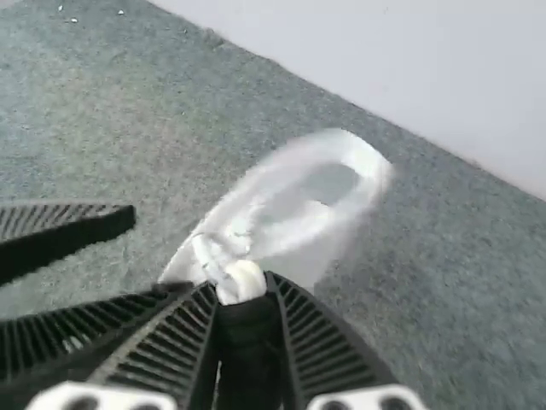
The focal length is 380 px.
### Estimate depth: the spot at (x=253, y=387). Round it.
0.11 meters.

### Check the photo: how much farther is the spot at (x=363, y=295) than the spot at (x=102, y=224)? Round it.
0.24 meters behind.

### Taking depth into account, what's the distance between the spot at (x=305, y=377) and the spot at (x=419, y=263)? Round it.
That's roughly 0.39 meters.

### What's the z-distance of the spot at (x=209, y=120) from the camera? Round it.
I'd say 0.56 meters.

